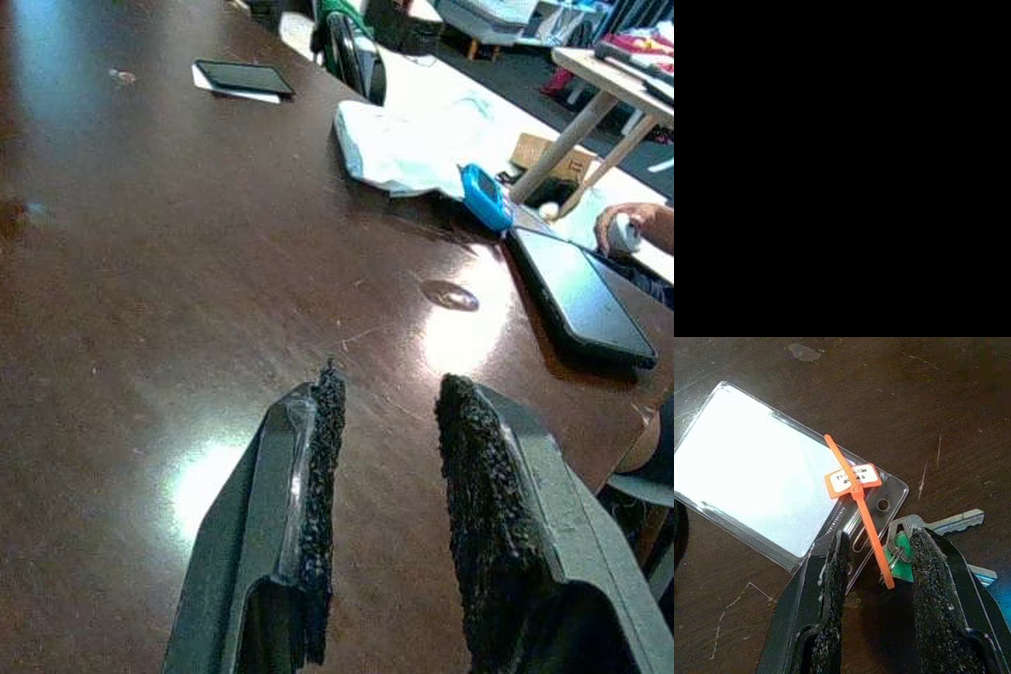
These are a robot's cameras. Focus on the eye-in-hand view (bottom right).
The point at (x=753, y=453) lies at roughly 0.133 meters from the camera.
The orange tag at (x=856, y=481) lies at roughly 0.119 meters from the camera.
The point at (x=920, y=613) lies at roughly 0.083 meters from the camera.
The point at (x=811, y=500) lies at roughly 0.129 meters from the camera.
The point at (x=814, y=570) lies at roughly 0.080 meters from the camera.
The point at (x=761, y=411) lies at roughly 0.135 meters from the camera.
